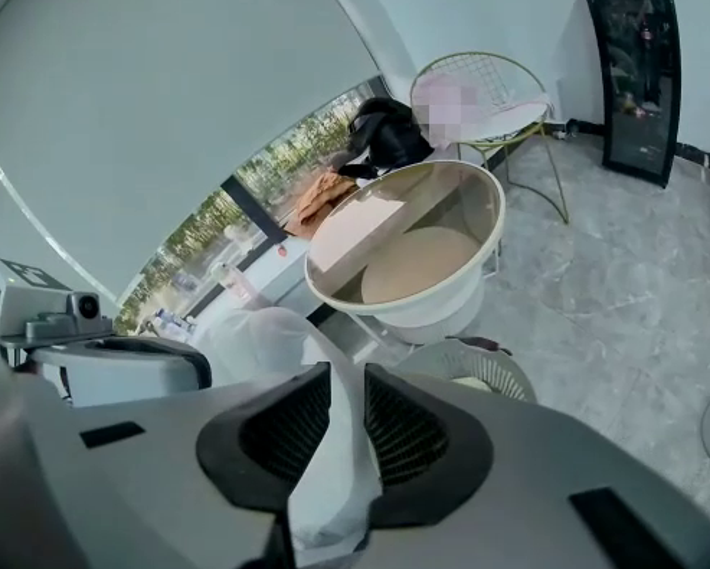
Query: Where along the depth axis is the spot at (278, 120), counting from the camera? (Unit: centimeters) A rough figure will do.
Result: Approximately 72 centimeters.
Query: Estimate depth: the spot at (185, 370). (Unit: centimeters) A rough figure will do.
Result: Approximately 9 centimeters.
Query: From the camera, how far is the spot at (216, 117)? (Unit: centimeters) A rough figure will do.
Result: Approximately 61 centimeters.
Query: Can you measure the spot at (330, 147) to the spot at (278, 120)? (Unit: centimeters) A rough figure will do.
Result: Approximately 45 centimeters.
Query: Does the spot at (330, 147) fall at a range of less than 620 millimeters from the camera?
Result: No.
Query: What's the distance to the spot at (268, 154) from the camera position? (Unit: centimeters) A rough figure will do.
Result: Approximately 99 centimeters.
